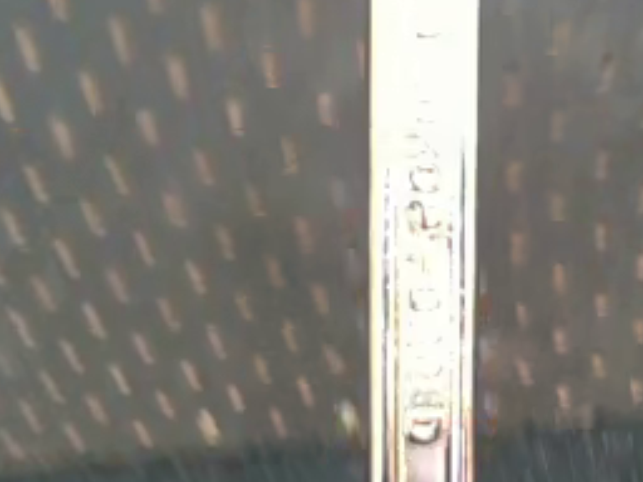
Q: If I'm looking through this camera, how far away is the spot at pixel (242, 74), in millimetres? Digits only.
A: 231
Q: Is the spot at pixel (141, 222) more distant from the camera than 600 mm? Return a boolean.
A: false
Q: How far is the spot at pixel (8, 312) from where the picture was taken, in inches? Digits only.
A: 11.1
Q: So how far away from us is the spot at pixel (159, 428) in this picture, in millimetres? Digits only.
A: 305
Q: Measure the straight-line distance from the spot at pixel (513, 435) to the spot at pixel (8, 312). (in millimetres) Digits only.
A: 180
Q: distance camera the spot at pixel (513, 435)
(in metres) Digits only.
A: 0.286
